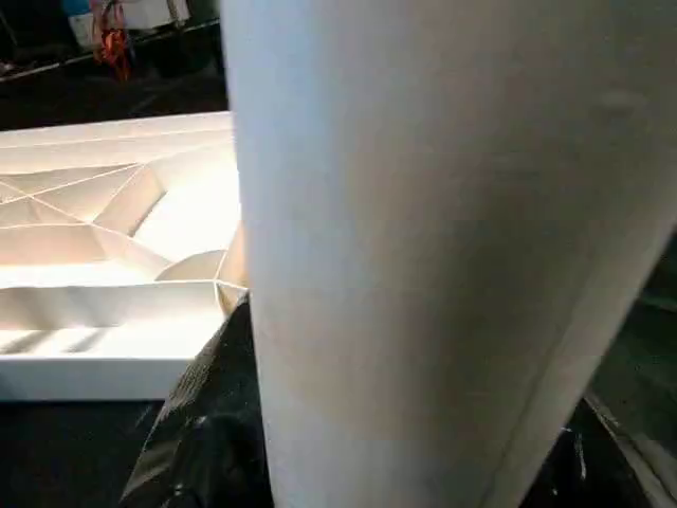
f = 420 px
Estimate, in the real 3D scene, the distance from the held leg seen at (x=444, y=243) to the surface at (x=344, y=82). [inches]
0.8 inches
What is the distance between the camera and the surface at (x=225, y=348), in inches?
3.0 inches
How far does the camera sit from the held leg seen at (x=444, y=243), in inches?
1.8 inches
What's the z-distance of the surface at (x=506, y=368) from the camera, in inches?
2.1 inches
